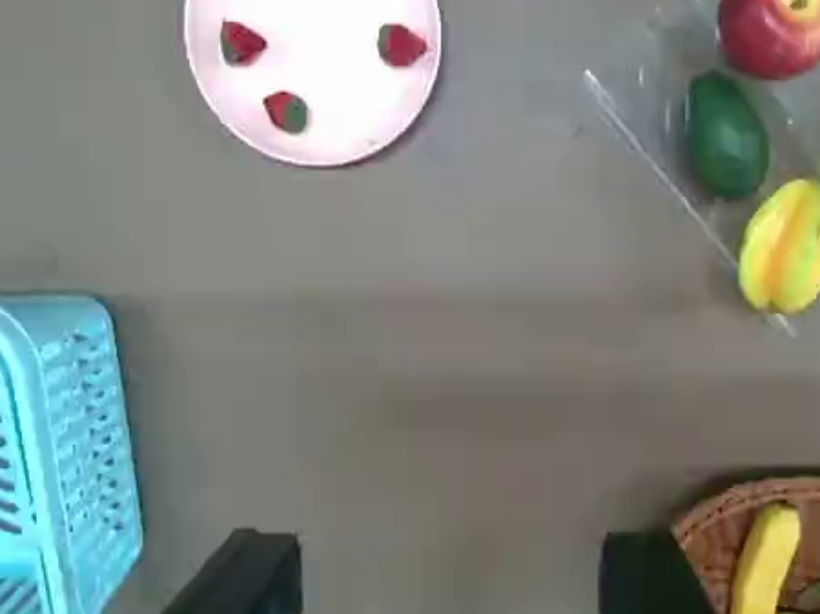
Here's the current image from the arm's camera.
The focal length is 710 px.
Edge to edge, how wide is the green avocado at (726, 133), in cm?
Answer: around 6.0 centimeters
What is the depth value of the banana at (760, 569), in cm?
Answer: around 62.2 centimeters
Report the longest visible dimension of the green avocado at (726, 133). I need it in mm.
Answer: around 92 millimeters
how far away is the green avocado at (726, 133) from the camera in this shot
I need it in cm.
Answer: around 51.0 centimeters
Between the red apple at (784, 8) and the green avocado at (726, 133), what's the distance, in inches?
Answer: around 4.1 inches
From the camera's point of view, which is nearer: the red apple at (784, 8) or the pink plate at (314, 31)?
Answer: the red apple
